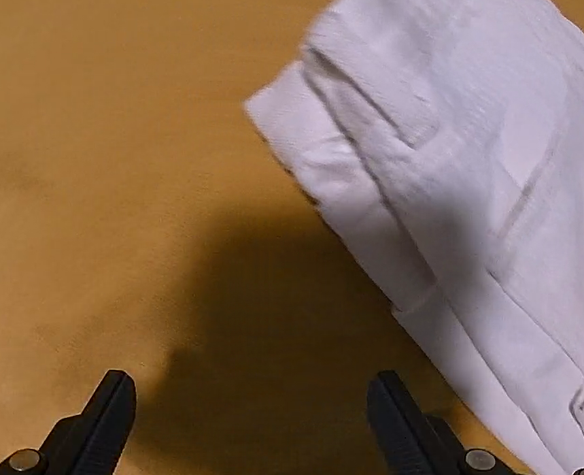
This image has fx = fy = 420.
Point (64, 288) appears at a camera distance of 15.8 cm.
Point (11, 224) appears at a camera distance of 15.8 cm.
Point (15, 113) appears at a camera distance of 16.9 cm.
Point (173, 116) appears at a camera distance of 18.0 cm.
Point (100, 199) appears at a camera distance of 16.8 cm.
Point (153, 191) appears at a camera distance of 17.2 cm.
